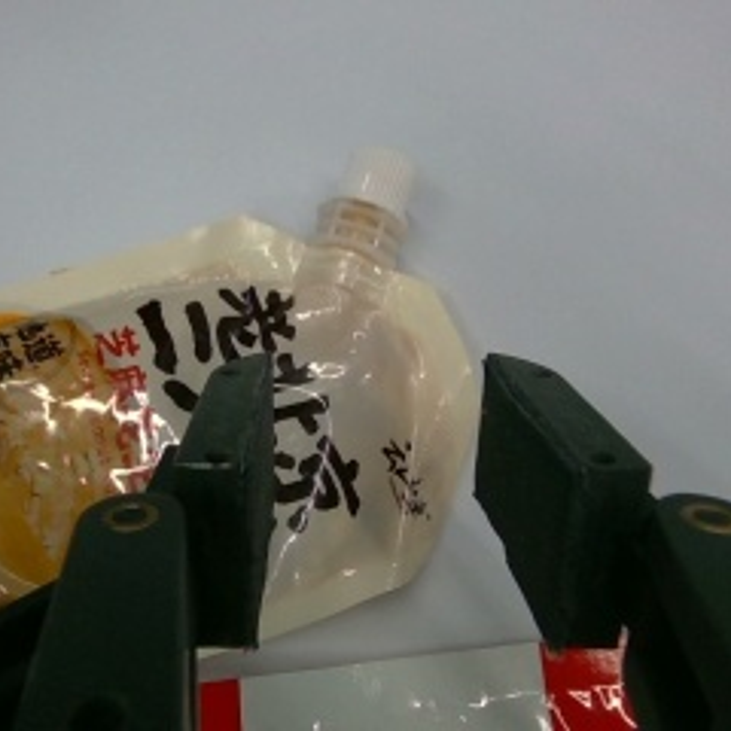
<question>Hey, how wide's the white screw cap (centimeters)?</question>
<answer>Approximately 1.6 cm</answer>
<question>Range to the white screw cap (centimeters)?</question>
<answer>Approximately 15.3 cm</answer>
